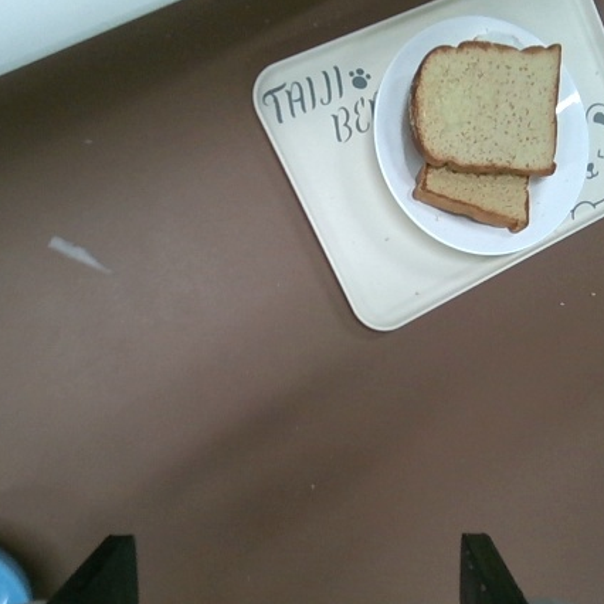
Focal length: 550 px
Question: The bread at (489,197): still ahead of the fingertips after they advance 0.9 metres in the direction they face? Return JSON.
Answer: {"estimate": false}

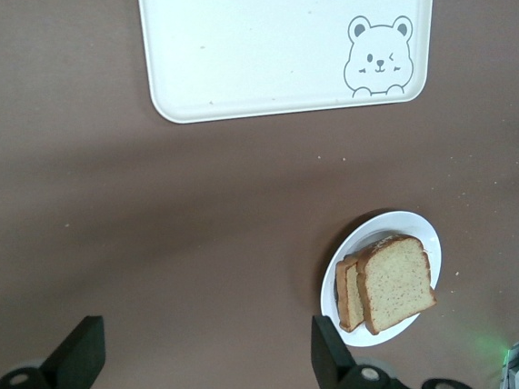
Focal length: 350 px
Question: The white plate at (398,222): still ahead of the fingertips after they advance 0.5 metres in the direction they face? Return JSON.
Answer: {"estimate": false}

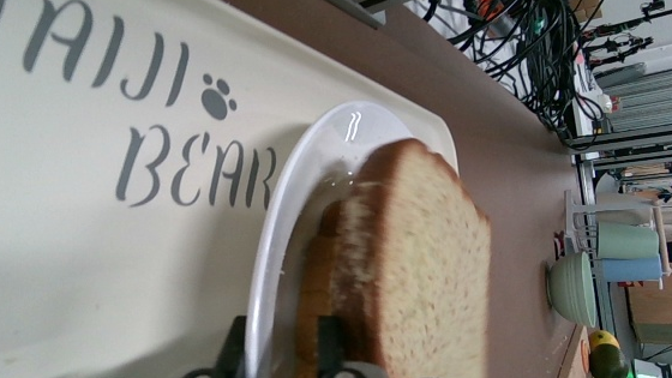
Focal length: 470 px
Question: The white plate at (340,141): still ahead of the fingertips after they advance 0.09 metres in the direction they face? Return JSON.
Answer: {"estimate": false}

